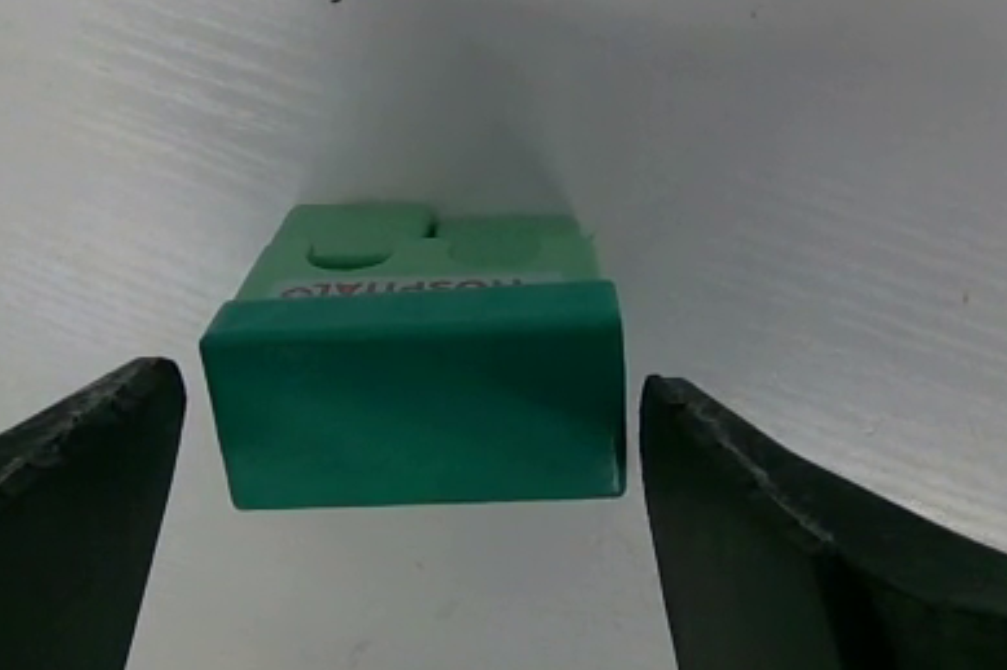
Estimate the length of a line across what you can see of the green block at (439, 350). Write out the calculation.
Physical span ≈ 5.9 cm
Endpoints: (203, 358), (622, 345)
Apparent span = sqrt((622 - 203)^2 + (358 - 345)^2) = 419 px
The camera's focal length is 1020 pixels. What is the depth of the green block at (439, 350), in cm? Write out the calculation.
Depth = focal length * physical span / apparent span = 1020 * 5.9 / 419 = 14.4 cm
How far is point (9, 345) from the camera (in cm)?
23.2
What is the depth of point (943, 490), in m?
0.230
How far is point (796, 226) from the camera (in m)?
0.209
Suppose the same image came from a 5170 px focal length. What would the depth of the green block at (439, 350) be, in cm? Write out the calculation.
Depth = focal length * physical span / apparent span = 5170 * 5.9 / 419 = 72.8 cm
